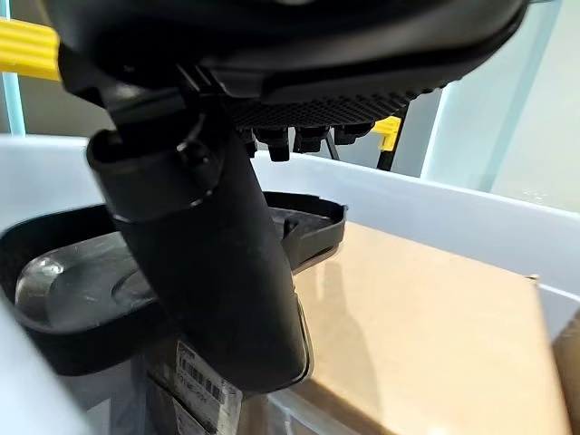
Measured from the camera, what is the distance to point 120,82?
0.172 ft

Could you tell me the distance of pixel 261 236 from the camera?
0.07m

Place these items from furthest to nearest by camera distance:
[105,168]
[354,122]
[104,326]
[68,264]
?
[68,264] > [104,326] > [354,122] > [105,168]

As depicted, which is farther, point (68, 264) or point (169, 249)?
point (68, 264)

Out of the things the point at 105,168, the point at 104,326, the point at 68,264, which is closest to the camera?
the point at 105,168

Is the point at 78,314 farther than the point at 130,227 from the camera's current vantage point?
Yes

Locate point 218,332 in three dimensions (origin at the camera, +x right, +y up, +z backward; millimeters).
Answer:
(-20, -31, -80)

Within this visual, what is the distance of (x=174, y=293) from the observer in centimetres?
7.2

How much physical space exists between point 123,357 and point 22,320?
5.3 cm

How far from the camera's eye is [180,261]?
66 millimetres

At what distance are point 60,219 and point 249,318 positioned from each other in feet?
0.62

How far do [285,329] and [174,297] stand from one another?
0.04 metres

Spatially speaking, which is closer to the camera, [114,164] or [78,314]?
[114,164]

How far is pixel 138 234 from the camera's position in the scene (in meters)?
0.06

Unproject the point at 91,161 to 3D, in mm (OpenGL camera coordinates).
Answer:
(-41, 13, -57)

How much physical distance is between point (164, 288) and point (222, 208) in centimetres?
2.8

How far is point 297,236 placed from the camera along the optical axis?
0.18 meters

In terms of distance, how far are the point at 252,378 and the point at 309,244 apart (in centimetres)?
10.8

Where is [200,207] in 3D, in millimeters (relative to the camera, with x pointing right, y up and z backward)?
(-19, 4, -61)

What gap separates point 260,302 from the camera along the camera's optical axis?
0.257ft

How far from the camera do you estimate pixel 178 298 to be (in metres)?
0.07

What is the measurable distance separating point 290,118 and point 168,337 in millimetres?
115

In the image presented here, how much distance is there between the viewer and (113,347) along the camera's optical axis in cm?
11.8
